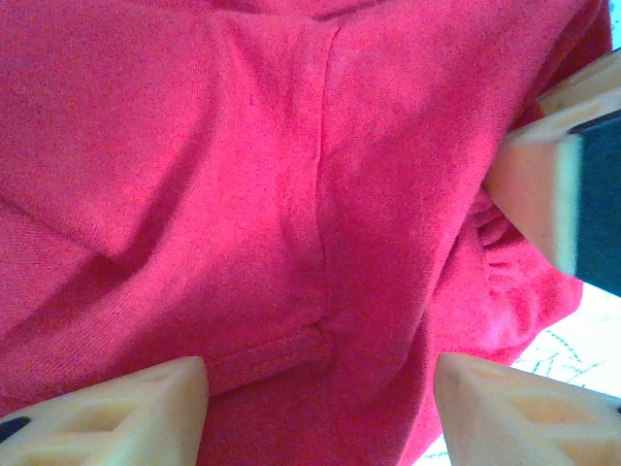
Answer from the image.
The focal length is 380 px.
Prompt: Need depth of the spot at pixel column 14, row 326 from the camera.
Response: 8.5 cm

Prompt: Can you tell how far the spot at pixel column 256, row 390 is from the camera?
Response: 10.3 cm

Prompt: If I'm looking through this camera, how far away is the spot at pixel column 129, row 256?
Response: 9.2 cm

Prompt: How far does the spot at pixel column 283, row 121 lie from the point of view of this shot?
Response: 10.6 cm

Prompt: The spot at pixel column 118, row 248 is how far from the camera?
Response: 9.0 cm

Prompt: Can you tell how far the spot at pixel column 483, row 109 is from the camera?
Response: 10.2 cm

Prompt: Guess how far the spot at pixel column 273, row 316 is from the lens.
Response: 10.6 cm

